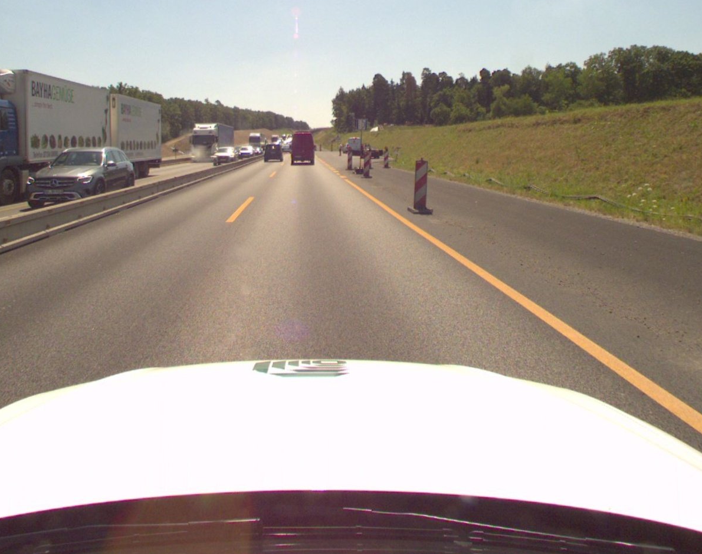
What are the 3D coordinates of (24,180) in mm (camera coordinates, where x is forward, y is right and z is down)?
(16328, -9974, -2792)

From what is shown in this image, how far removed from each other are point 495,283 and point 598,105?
28.8 m

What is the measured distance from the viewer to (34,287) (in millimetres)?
6304

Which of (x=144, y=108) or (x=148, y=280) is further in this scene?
(x=144, y=108)

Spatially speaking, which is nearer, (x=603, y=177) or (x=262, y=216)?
(x=262, y=216)

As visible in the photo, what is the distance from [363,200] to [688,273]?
10.1 metres

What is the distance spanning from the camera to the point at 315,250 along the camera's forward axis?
28.3 ft

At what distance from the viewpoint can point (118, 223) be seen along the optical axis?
460 inches

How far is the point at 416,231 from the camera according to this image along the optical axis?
34.5 ft

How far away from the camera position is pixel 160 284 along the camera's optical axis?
647cm

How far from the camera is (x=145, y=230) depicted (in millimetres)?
10719

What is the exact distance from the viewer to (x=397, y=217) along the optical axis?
12.5m

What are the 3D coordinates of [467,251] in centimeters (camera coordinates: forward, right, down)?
(865, 165, -41)

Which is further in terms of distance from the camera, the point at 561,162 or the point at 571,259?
the point at 561,162

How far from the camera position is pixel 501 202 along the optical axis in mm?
16021

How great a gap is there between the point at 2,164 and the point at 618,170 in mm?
19072

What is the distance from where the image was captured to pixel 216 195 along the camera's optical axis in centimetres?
1848

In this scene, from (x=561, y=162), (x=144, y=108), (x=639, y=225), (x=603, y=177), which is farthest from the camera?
(x=144, y=108)

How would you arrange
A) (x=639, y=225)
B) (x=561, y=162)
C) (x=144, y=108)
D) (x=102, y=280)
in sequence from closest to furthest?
(x=102, y=280), (x=639, y=225), (x=561, y=162), (x=144, y=108)

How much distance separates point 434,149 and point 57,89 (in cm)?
3534

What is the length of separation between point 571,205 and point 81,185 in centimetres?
1322

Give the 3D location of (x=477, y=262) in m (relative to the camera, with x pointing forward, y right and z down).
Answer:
(7.86, 1.62, -0.23)

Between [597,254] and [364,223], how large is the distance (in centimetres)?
423
